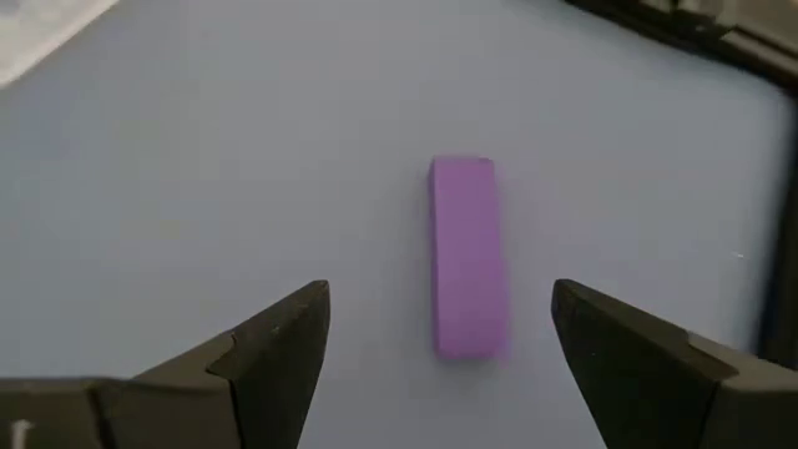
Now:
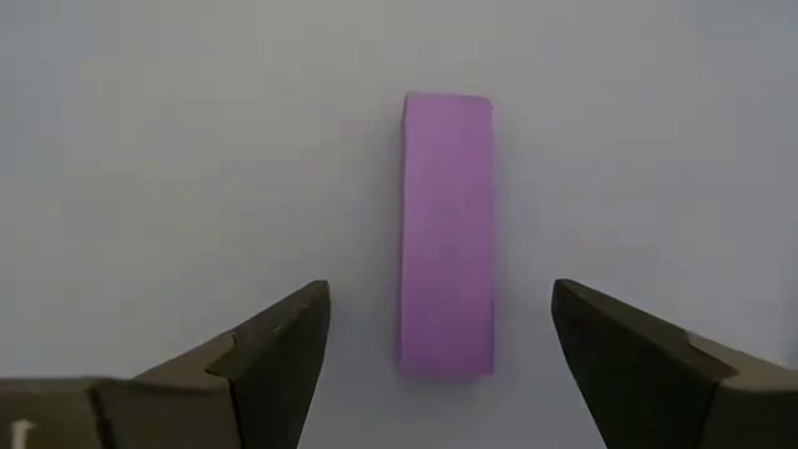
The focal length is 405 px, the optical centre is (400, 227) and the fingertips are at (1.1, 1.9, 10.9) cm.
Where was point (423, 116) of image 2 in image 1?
[448, 171]
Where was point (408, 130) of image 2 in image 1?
[436, 184]
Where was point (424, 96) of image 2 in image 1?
[448, 159]
